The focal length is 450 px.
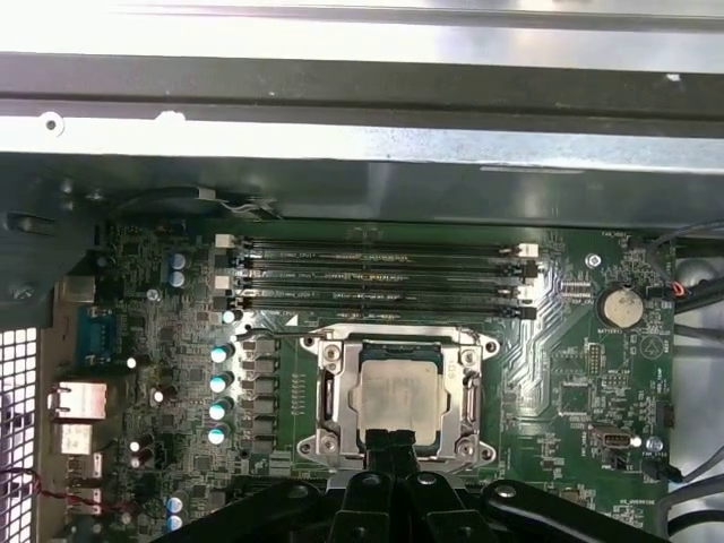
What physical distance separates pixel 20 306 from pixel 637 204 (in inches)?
9.75

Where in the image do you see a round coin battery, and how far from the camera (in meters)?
[619, 307], 0.226 meters

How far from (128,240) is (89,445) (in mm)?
101

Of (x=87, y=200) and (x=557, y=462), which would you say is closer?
(x=87, y=200)

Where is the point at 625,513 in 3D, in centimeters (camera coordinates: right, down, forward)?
(13.9, 12.3, 23.2)

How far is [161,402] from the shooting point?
23.2cm

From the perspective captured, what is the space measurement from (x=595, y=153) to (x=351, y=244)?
155 millimetres

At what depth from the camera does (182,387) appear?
23.3 cm

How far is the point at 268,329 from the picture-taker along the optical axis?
0.232 metres

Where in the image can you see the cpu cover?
[466, 397]

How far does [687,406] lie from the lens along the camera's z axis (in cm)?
24.5

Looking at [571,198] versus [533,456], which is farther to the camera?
[533,456]

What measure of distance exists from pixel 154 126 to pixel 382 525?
9.1 centimetres

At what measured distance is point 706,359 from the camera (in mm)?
246

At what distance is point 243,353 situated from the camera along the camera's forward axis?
0.232 metres

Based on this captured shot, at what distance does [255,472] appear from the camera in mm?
232

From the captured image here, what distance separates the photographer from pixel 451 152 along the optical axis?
8.4cm

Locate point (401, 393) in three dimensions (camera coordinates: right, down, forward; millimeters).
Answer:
(21, 58, 224)

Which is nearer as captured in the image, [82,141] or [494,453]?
[82,141]
